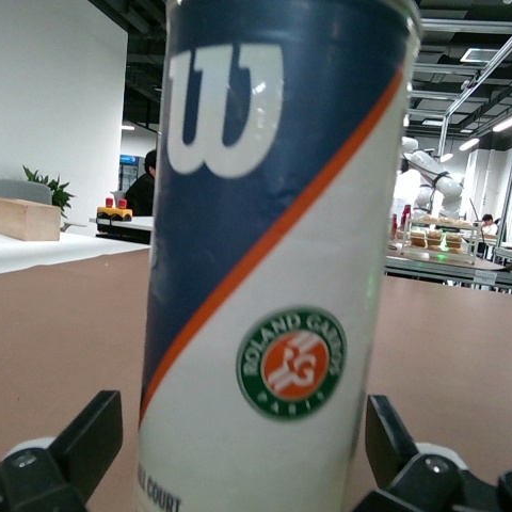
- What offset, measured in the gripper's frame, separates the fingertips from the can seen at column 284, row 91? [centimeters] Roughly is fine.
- Should be 1 cm to the right, 10 cm up and 7 cm back.
